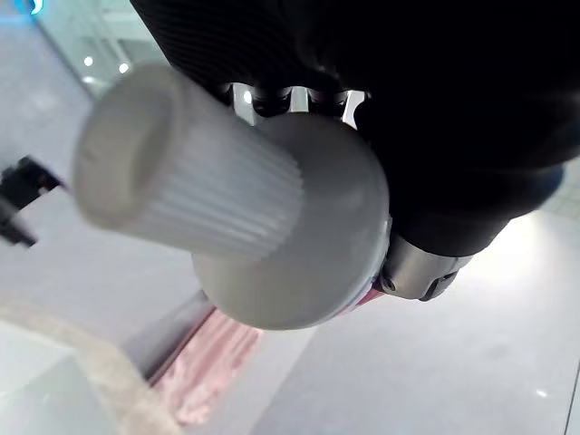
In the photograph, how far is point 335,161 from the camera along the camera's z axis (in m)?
0.07

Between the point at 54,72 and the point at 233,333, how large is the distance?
27.36 inches

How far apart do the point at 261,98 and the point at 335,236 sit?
0.08m

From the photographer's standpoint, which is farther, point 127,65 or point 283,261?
point 127,65

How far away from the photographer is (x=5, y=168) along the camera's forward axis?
0.35 meters

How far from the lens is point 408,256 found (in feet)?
0.27

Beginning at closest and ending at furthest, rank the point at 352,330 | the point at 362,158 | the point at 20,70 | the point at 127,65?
the point at 362,158, the point at 20,70, the point at 127,65, the point at 352,330

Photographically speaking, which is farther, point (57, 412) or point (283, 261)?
point (57, 412)

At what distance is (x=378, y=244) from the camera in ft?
0.23

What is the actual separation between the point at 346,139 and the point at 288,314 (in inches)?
1.86

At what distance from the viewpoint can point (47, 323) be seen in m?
0.45

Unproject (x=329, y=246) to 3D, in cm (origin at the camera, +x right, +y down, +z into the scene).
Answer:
(0.8, 0.5, 6.7)

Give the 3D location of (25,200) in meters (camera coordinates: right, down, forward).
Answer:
(-0.328, -0.031, 0.326)

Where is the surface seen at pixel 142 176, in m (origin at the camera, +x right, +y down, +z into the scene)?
(-0.029, -0.009, 0.050)

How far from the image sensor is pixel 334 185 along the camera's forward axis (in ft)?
0.22

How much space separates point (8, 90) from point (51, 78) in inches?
1.97

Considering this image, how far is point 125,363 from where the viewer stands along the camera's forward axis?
0.55 metres

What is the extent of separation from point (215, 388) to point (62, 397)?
512 mm

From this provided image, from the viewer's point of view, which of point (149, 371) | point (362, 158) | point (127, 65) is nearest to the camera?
point (362, 158)

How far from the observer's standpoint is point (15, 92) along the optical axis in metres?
0.34

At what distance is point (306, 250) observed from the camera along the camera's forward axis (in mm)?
68

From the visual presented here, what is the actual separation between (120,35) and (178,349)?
67.5 cm

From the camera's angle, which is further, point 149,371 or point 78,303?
point 149,371
